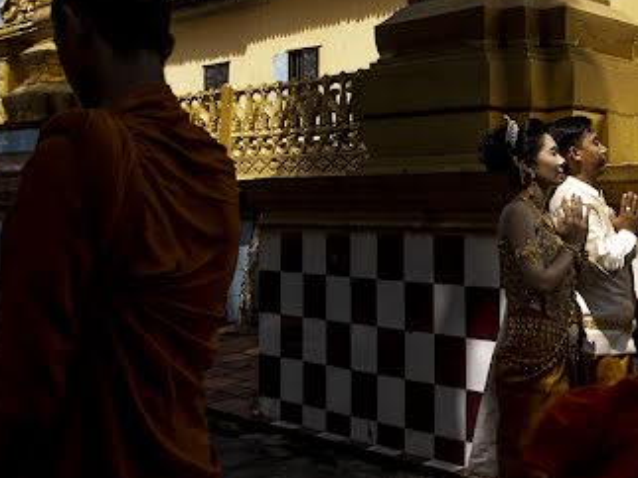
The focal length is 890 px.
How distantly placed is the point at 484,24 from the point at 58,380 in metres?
3.20

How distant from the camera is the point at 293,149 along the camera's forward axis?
5684 millimetres

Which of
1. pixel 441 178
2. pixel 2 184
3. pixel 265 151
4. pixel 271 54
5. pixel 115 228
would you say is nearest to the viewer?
pixel 115 228

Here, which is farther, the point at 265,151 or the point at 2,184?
the point at 2,184

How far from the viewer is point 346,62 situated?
14.1m

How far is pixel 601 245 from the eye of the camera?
3.30m

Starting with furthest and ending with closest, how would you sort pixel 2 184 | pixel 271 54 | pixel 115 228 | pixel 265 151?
1. pixel 271 54
2. pixel 2 184
3. pixel 265 151
4. pixel 115 228

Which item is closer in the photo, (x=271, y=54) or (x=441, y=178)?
(x=441, y=178)

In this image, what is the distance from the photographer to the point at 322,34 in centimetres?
1446

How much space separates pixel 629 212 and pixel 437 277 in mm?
1325

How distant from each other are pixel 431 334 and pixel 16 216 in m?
3.07

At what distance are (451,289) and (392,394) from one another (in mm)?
714

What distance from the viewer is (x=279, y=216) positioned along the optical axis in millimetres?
5489

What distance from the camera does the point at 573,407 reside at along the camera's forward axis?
1117mm

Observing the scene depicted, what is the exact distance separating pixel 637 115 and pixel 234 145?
2980 mm

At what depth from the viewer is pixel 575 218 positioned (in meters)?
3.26

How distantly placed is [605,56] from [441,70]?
0.89 metres

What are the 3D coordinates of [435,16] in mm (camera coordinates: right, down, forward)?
(607, -1165, 4575)

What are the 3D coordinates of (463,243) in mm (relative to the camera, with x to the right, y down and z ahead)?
(722, 26, 4407)

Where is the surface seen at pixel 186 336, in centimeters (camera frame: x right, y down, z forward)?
(-25, 19, 191)

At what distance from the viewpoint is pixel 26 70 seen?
8.86 m

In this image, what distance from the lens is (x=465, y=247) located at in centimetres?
440

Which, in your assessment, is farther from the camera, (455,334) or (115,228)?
(455,334)
